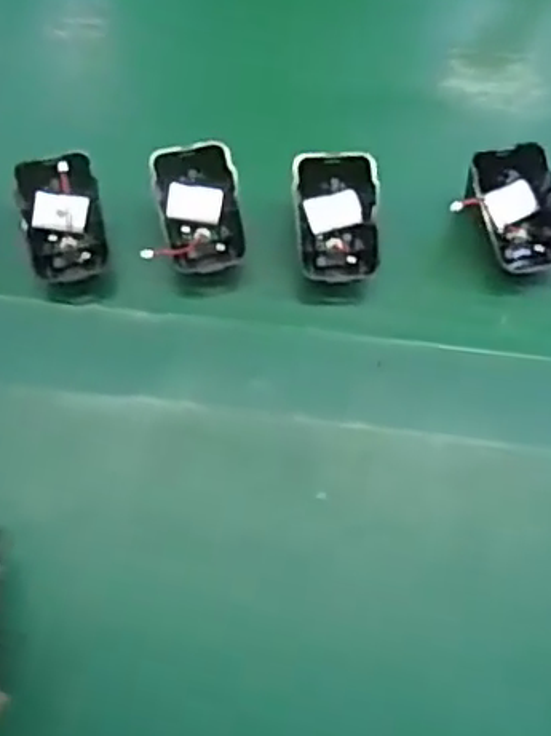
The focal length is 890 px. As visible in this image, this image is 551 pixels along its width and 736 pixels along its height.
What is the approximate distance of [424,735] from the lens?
41.4cm

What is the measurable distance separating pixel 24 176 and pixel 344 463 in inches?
8.80

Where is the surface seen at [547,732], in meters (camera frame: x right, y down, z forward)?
(0.111, 0.151, 0.405)

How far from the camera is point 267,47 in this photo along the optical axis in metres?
0.722

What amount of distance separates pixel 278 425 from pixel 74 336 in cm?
12.5

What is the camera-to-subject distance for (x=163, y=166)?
472 mm

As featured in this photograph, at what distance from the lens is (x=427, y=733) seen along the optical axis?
0.414m

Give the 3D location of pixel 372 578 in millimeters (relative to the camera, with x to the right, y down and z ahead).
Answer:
(43, 96, 430)

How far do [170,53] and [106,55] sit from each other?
0.053 metres

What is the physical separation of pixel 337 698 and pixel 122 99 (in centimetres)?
49.2

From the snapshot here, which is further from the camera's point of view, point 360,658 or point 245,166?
point 245,166

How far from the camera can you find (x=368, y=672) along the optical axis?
42.2 cm

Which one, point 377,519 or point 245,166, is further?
point 245,166

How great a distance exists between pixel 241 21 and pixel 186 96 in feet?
0.250

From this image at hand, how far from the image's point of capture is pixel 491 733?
1.344 feet

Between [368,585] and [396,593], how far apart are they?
0.013m

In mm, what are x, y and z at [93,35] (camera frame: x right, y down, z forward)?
(-148, -271, 690)

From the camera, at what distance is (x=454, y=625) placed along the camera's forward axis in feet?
1.384

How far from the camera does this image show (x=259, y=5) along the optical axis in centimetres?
70.8

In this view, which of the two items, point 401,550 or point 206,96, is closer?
point 401,550

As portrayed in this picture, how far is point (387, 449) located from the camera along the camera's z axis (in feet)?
1.434
